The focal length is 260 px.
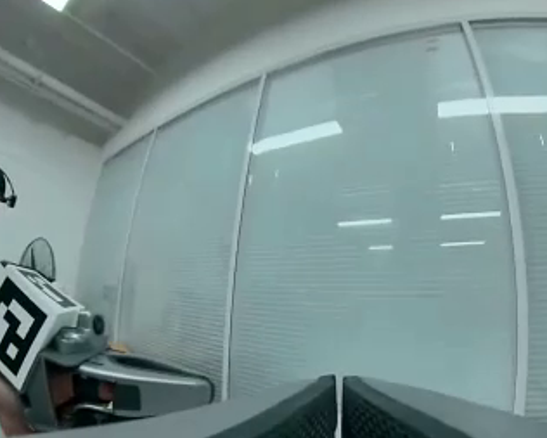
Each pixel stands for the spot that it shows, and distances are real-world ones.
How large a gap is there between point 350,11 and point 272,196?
1.268 metres

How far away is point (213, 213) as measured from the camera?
140.9 cm

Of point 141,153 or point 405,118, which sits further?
point 141,153

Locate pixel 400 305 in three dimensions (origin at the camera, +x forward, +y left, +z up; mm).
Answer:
(755, -411, -285)

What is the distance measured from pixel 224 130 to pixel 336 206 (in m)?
0.935

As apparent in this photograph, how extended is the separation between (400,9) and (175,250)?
73.27 inches

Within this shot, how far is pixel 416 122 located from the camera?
91.7cm

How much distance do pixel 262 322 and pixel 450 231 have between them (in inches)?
32.04

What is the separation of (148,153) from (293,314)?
5.997 feet

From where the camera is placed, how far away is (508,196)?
2.095ft

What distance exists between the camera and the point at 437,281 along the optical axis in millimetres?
710

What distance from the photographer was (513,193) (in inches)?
24.80

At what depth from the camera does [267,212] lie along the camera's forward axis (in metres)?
1.201

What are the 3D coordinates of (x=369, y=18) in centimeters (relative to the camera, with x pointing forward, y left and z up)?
(125.2, -48.1, 117.2)

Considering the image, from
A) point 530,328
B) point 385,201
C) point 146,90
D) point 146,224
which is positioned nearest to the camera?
point 530,328

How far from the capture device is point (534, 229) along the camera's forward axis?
56.6 centimetres

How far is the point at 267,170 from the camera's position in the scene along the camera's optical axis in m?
1.282

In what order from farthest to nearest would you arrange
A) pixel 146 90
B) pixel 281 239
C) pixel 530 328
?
pixel 146 90, pixel 281 239, pixel 530 328

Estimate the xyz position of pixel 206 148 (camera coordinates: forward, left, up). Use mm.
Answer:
(1637, 416, 436)

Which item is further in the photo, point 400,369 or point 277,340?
point 277,340

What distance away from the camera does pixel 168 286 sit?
1.472m

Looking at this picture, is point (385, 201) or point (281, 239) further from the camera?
point (281, 239)

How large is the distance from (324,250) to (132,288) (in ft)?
4.634
